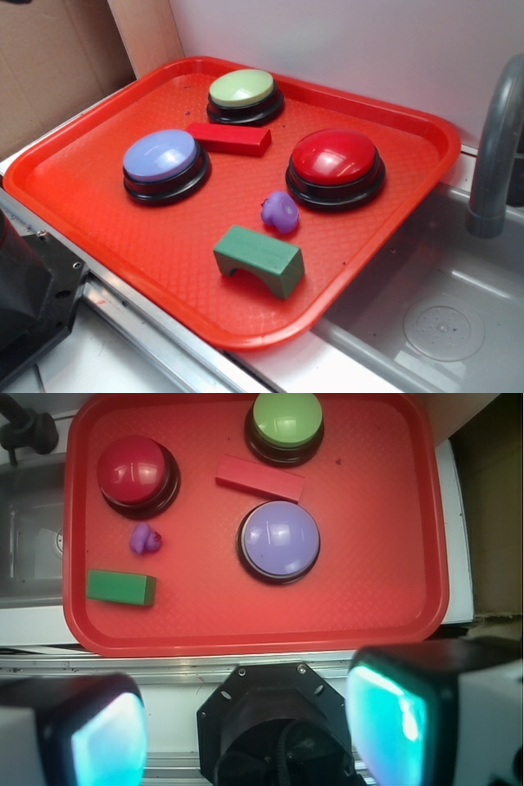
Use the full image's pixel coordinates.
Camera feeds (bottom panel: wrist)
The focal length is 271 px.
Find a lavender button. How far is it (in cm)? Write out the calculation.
Pixel: (280, 540)
Opposite edges: (239, 540), (319, 540)
Size in the image = 319 - 239 = 80 px
True size: about 7.8 cm
Depth = focal length * true size / size in the image = 271 * 7.8 / 80 = 26.4 cm
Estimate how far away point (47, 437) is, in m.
0.28
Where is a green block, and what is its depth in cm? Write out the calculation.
Pixel: (121, 587)
Opposite edges: (87, 584), (155, 591)
Size in the image = sqrt((155 - 87)^2 + (591 - 584)^2) = 68 px
True size: about 6.5 cm
Depth = focal length * true size / size in the image = 271 * 6.5 / 68 = 25.9 cm
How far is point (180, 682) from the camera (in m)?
0.28
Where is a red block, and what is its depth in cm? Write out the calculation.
Pixel: (259, 479)
Opposite edges: (218, 468), (301, 491)
Size in the image = sqrt((301 - 218)^2 + (491 - 468)^2) = 86 px
True size: about 9.0 cm
Depth = focal length * true size / size in the image = 271 * 9.0 / 86 = 28.4 cm
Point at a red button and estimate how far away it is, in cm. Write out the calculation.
Pixel: (136, 470)
Opposite edges: (129, 437), (136, 508)
Size in the image = sqrt((136 - 129)^2 + (508 - 437)^2) = 71 px
True size: about 7.1 cm
Depth = focal length * true size / size in the image = 271 * 7.1 / 71 = 27.1 cm
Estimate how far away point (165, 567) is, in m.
0.29
